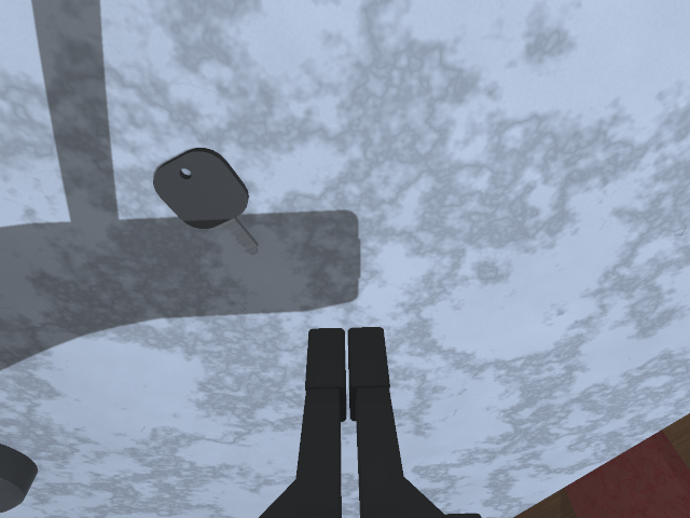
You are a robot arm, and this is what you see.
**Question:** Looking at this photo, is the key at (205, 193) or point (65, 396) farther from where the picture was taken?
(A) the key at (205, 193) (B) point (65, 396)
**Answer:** B

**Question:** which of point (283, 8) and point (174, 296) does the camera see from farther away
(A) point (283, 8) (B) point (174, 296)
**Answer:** B

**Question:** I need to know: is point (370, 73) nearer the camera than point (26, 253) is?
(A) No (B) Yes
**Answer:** B

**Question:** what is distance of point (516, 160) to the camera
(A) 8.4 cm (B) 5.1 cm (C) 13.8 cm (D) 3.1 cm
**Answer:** C

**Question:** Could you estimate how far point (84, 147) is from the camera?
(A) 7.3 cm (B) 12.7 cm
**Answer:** B

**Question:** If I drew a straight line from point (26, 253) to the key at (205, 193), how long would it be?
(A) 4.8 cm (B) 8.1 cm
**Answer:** B

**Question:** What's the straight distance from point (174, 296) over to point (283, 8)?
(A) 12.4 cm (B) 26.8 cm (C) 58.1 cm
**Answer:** A

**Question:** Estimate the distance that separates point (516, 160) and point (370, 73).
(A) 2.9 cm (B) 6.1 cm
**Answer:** B

